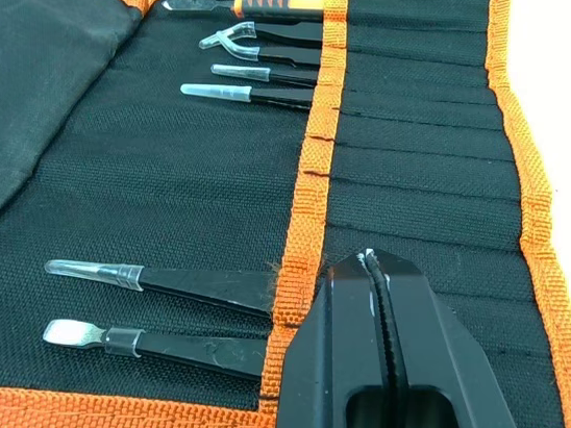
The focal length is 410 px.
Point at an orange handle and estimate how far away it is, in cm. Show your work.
Location: (270, 6)
Edge pixels: (234, 5), (323, 7)
Apparent size = √((323 − 234)² + (7 − 5)²) = 89 px
Physical size ≈ 3.9 cm
Depth = focal length × physical size / apparent size = 410 × 3.9 / 89 = 18.0 cm
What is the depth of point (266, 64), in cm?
16.5
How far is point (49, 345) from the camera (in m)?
0.10
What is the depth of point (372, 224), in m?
0.12
